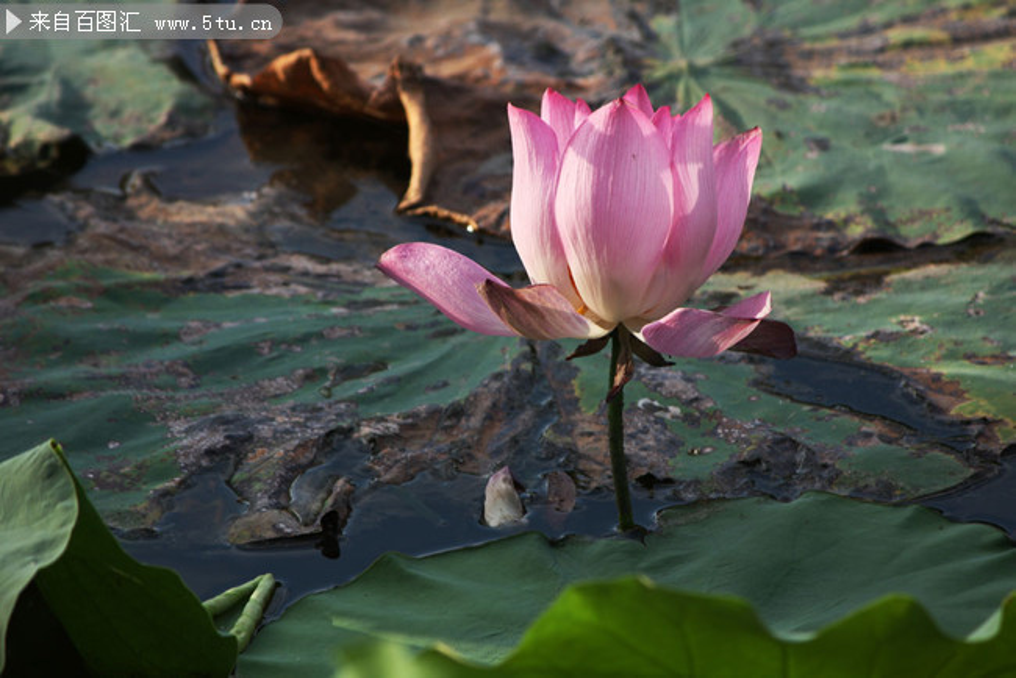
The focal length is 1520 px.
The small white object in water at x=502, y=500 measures 2.6 centimetres across.
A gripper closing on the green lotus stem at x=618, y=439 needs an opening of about 0.9 centimetres.
